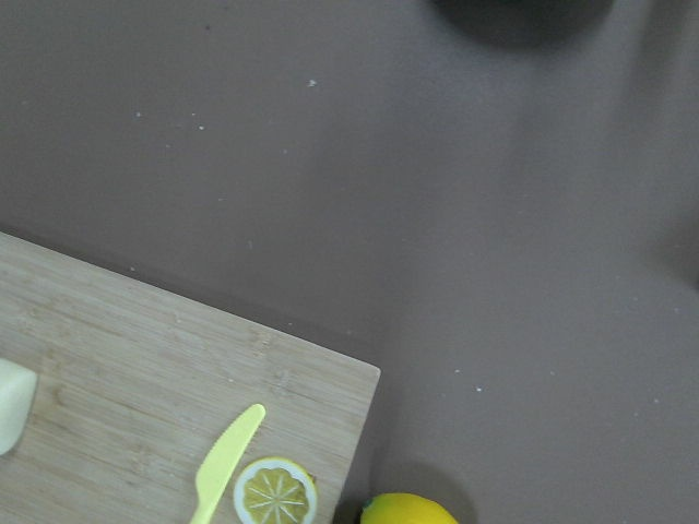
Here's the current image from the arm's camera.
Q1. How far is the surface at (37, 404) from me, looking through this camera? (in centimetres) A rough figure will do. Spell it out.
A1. thirty-seven centimetres

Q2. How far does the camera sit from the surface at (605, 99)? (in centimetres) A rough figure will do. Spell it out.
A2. thirty-four centimetres

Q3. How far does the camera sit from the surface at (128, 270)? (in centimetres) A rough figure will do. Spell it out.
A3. thirty-nine centimetres

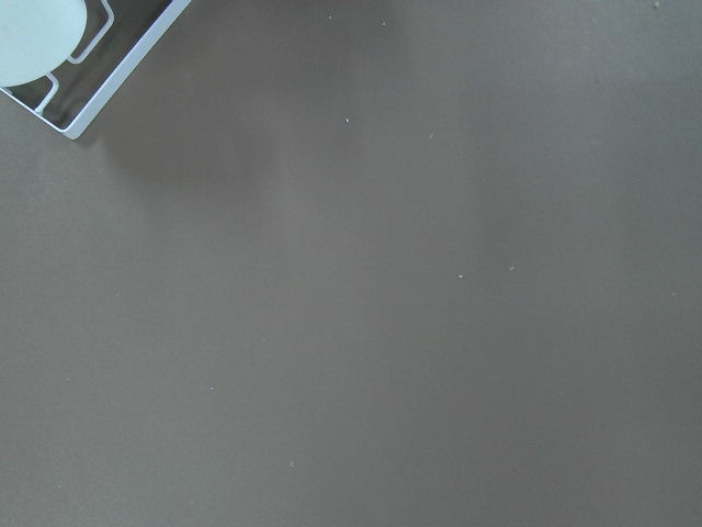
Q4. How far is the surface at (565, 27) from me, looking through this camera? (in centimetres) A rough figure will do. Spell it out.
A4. thirty-eight centimetres

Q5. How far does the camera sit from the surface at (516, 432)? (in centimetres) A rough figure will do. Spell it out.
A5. thirty-four centimetres

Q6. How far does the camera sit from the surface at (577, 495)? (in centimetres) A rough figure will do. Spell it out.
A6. thirty-four centimetres

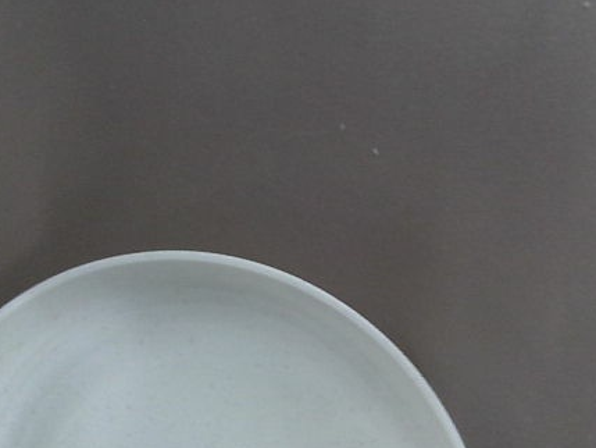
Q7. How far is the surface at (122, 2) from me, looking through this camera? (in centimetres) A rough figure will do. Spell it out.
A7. twenty-four centimetres

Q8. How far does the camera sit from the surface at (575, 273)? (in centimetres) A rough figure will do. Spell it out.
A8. twenty-two centimetres

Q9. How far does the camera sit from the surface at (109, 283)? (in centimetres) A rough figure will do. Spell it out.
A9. twenty-two centimetres

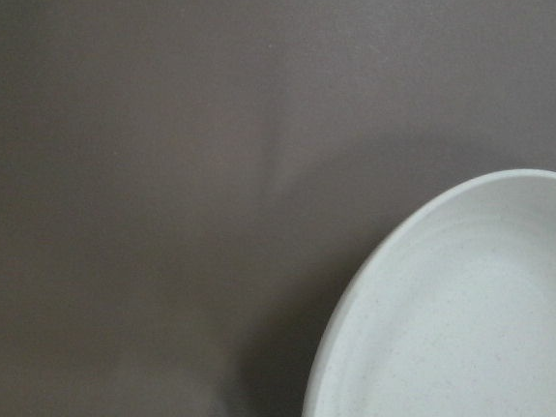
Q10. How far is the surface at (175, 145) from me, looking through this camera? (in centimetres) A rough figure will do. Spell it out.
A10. eighteen centimetres

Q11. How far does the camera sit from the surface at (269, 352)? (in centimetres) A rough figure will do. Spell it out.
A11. eighteen centimetres

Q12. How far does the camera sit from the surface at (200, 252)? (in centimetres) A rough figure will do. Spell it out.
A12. eighteen centimetres

